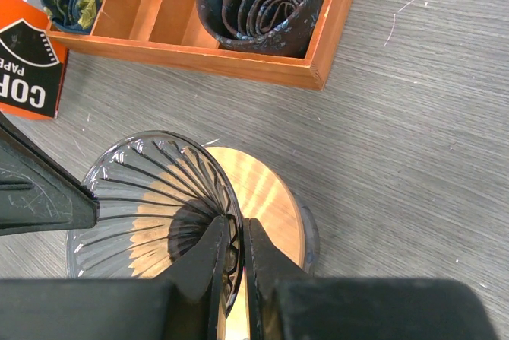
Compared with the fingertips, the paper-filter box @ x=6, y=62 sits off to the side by 0.28 m left.
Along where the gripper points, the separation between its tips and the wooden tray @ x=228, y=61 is 0.19 m.
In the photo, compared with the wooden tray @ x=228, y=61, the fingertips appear lower.
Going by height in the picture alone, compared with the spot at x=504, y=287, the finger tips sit higher.
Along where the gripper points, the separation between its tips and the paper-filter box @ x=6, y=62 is 0.28 m.
